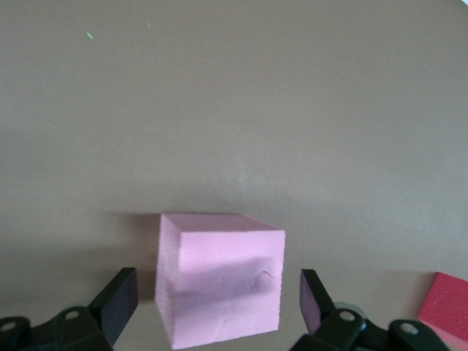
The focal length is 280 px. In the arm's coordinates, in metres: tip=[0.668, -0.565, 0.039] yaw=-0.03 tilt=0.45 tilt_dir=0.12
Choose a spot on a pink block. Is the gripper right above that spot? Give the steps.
Pink block: pixel (220, 261)
Where the gripper would land: (218, 285)
Gap right in the image ≈ -0.005 m
Gap up in the image ≈ 0.019 m
Image right, in the arm's axes = (cos(yaw), sin(yaw)) = (cos(-0.03), sin(-0.03)) = (1.000, -0.030)
Image up, in the arm's axes = (-sin(yaw), cos(yaw)) = (0.030, 1.000)
Move = gap right × image right + gap up × image up = -0.005 × (1.000, -0.030) + 0.019 × (0.030, 1.000) = (-0.004, 0.019) m
Goal = tip + move = (0.668, -0.565) + (-0.004, 0.019) = (0.664, -0.546) m
Length of the move = √((-0.004)² + 0.019²) = 0.019 m
Lined up (within 0.02 m)? 0.019 < 0.02, so yes
